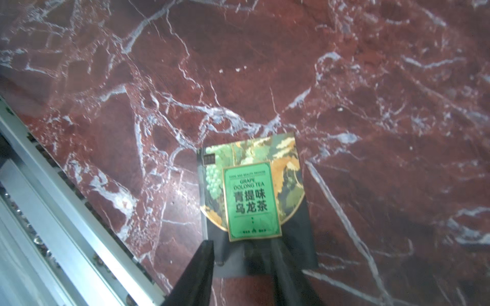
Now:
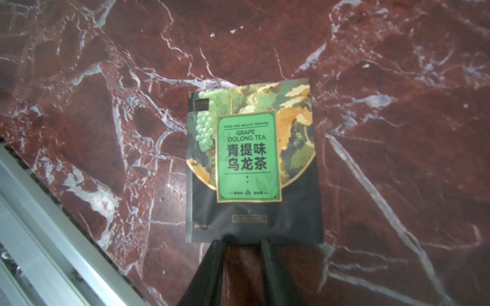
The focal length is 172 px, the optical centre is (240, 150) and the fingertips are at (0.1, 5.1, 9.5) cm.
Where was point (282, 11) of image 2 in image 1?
[278, 58]
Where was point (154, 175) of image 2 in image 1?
[167, 182]
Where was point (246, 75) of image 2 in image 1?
[246, 107]
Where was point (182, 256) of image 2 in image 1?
[187, 250]
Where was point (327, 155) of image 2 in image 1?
[305, 177]
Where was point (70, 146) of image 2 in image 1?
[97, 152]
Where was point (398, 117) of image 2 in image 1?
[361, 153]
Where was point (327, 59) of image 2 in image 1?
[311, 101]
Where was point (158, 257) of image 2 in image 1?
[167, 249]
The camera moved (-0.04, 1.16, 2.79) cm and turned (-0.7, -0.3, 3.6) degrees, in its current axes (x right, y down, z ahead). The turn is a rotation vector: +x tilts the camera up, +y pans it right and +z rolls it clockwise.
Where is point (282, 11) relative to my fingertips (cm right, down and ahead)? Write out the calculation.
Match in image 1: (278, 58)
Lens distortion: small
With the camera's turn undone = (278, 58) rotated by (0.7, 0.3, -3.6) degrees = (273, 53)
Disparity in y = 53 - 11 = 42 px
Pixels from centre = 53 - 150 = -97 px
Depth = (focal length * move down - pixels from centre * move ahead) / disparity = (172 * 1.16 - (-97) * 2.79) / 42 = (199.52 - (-270.63)) / 42 = 470.15 / 42 = 11.2 cm
Right of the camera: about 2.7 cm
Down from the camera: about -8.5 cm
Offset = (right, down, depth) - fingertips = (2.7, -8.5, 11.2) - (0.1, 5.1, 9.5) = (2.6, -13.6, 1.7) cm
Between the fingers? no
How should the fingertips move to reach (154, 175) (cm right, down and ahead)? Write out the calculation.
Match in image 1: (167, 182)
Lens distortion: small
With the camera's turn undone = (167, 182) rotated by (0.7, 0.3, -3.6) degrees = (170, 184)
Disparity in x = 170 - 154 = 16 px
Pixels from centre = 170 - 240 = -70 px
Depth = (focal length * move right - pixels from centre * move ahead) / disparity = (172 * (-0.04) - (-70) * 2.79) / 16 = (-6.88 - (-195.3)) / 16 = 188.42 / 16 = 11.8 cm
Right of the camera = (x - centre x) * depth / focal length = (154 - 240) * 11.8 / 172 = -5.9 cm
Down from the camera = (y - centre y) * depth / focal length = (175 - 150) * 11.8 / 172 = 1.7 cm
Offset = (right, down, depth) - fingertips = (-5.9, 1.7, 11.8) - (0.1, 5.1, 9.5) = (-6.0, -3.4, 2.3) cm
Between the fingers? no
